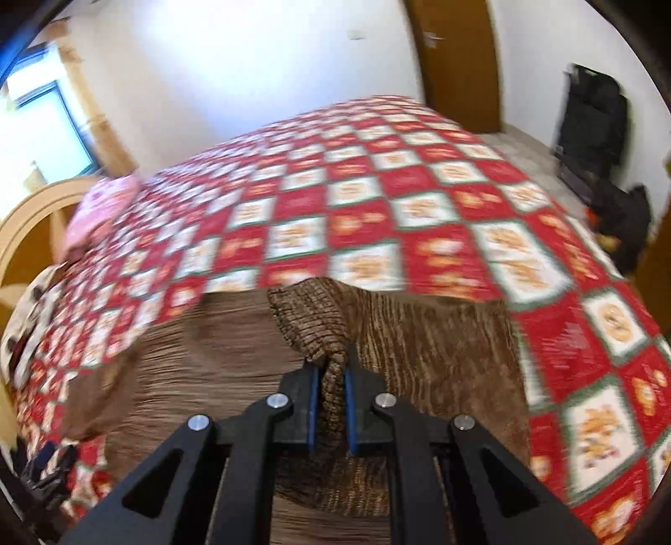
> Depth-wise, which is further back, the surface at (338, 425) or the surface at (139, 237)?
The surface at (139, 237)
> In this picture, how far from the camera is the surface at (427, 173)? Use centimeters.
37.9 cm
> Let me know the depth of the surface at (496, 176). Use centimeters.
33.5 cm
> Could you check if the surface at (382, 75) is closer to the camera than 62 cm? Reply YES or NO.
NO
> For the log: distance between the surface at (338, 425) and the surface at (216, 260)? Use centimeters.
34.5 cm
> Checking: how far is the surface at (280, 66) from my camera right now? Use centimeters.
127.7 cm
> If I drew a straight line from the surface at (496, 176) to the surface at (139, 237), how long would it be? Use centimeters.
84.3 cm
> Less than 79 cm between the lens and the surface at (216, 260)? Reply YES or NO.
YES
